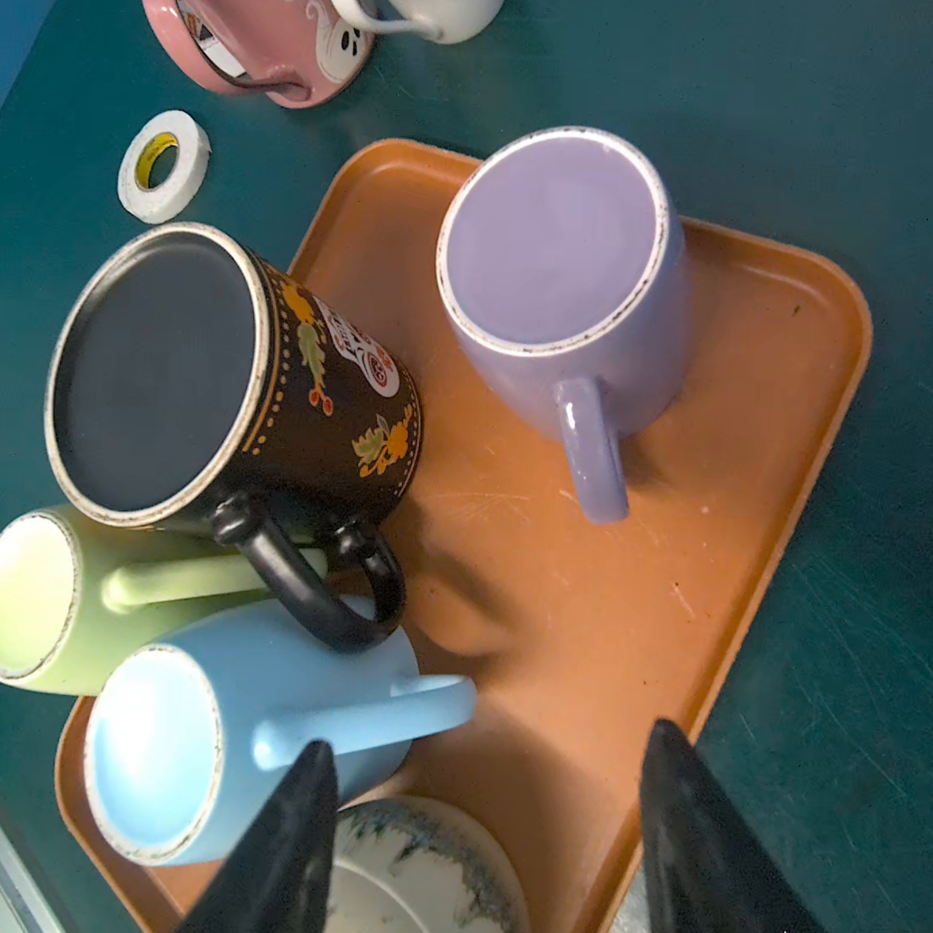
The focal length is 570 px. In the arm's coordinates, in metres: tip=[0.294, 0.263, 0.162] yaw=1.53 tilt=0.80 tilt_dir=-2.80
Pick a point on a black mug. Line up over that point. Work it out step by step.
Black mug: at (232, 421)
Spot straight below the gripper: (593, 683)
Gap right in the picture ≈ -0.092 m
Gap up in the picture ≈ 0.079 m
Picture right, in the arm's axes = (cos(yaw), sin(yaw)) = (cos(1.53), sin(1.53)) = (0.041, 0.999)
Picture up, in the arm's axes = (-sin(yaw), cos(yaw)) = (-0.999, 0.041)
Move = gap right * picture right + gap up * picture up = -0.092 * (0.041, 0.999) + 0.079 * (-0.999, 0.041) = (-0.083, -0.089) m
New position = tip + move = (0.294, 0.263) + (-0.083, -0.089) = (0.211, 0.174) m
Length of the move = sqrt((-0.083)^2 + (-0.089)^2) = 0.122 m
Lined up to begin with (within 0.02 m)? 0.122 >= 0.02, so no
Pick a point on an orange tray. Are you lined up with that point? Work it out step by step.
Orange tray: at (593, 621)
Spot straight below the gripper: (593, 683)
Gap right in the picture ≈ 0.002 m
Gap up in the picture ≈ 0.022 m
Picture right, in the arm's axes = (cos(yaw), sin(yaw)) = (cos(1.53), sin(1.53)) = (0.041, 0.999)
Picture up, in the arm's axes = (-sin(yaw), cos(yaw)) = (-0.999, 0.041)
Move = gap right * picture right + gap up * picture up = 0.002 * (0.041, 0.999) + 0.022 * (-0.999, 0.041) = (-0.022, 0.003) m
New position = tip + move = (0.294, 0.263) + (-0.022, 0.003) = (0.272, 0.266) m
Length of the move = sqrt((-0.022)^2 + 0.003^2) = 0.022 m
Lined up (within 0.02 m)? 0.022 >= 0.02, so no
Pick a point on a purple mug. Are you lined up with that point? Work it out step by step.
Purple mug: at (560, 237)
Spot straight below the gripper: (593, 683)
Gap right in the picture ≈ 0.011 m (as if seen from straight overhead; perspective puts the point's pixel left of the landing spot)
Gap up in the picture ≈ 0.130 m
Picture right, in the arm's axes = (cos(yaw), sin(yaw)) = (cos(1.53), sin(1.53)) = (0.041, 0.999)
Picture up, in the arm's axes = (-sin(yaw), cos(yaw)) = (-0.999, 0.041)
Move = gap right * picture right + gap up * picture up = 0.011 * (0.041, 0.999) + 0.130 * (-0.999, 0.041) = (-0.129, 0.016) m
New position = tip + move = (0.294, 0.263) + (-0.129, 0.016) = (0.165, 0.279) m
Length of the move = sqrt((-0.129)^2 + 0.016^2) = 0.130 m
Lined up (within 0.02 m)? 0.130 >= 0.02, so no
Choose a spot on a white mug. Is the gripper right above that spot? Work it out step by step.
White mug: at (447, 8)
Spot straight below the gripper: (593, 683)
Gap right in the picture ≈ -0.054 m
Gap up in the picture ≈ 0.310 m
Picture right, in the arm's axes = (cos(yaw), sin(yaw)) = (cos(1.53), sin(1.53)) = (0.041, 0.999)
Picture up, in the arm's axes = (-sin(yaw), cos(yaw)) = (-0.999, 0.041)
Move = gap right * picture right + gap up * picture up = -0.054 * (0.041, 0.999) + 0.310 * (-0.999, 0.041) = (-0.312, -0.041) m
New position = tip + move = (0.294, 0.263) + (-0.312, -0.041) = (-0.018, 0.222) m
Length of the move = sqrt((-0.312)^2 + (-0.041)^2) = 0.315 m
Lined up (within 0.02 m)? 0.315 >= 0.02, so no
